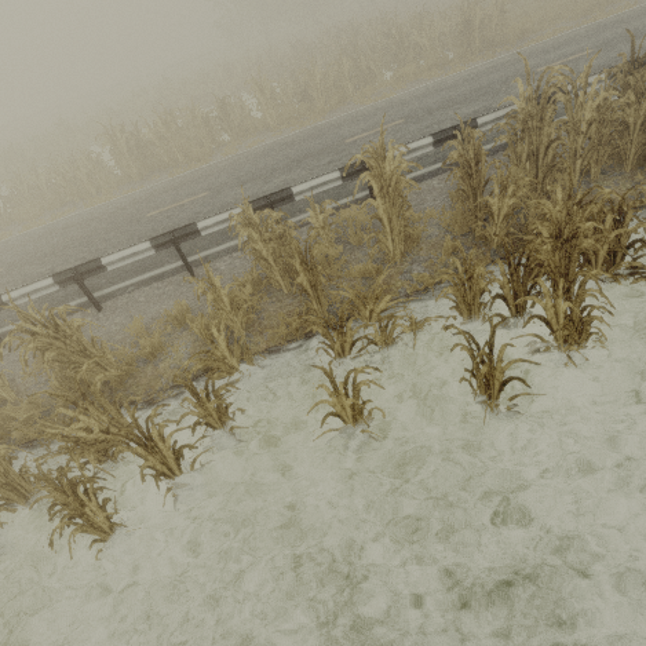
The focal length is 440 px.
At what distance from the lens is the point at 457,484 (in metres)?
4.84

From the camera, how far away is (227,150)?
16.9 meters

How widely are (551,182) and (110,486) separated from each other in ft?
28.4

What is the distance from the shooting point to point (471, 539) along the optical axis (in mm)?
4321

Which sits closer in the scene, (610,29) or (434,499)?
(434,499)

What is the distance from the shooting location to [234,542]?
513cm

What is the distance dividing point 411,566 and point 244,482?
2453 millimetres

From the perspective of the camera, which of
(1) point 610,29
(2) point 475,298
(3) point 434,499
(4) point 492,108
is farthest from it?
(1) point 610,29

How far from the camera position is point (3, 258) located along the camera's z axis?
13.3 metres

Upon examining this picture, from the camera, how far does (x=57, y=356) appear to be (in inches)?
256

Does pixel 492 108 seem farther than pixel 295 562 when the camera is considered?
Yes

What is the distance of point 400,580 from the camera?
4226 millimetres

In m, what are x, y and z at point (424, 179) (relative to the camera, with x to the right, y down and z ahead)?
(2.22, -3.06, 9.61)

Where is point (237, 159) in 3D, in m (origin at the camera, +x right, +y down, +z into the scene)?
(-2.72, -5.25, 14.82)

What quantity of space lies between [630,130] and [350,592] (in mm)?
8109

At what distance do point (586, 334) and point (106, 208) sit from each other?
46.8 feet

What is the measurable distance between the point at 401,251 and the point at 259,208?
10.7 feet

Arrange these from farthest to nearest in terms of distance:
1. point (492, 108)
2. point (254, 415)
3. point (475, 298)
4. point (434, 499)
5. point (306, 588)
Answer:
point (492, 108) > point (254, 415) > point (475, 298) > point (434, 499) > point (306, 588)

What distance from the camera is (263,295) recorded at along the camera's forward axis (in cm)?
777

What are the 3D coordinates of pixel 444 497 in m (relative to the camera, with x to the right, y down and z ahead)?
(1.37, 1.97, 4.76)

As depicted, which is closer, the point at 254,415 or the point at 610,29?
the point at 254,415
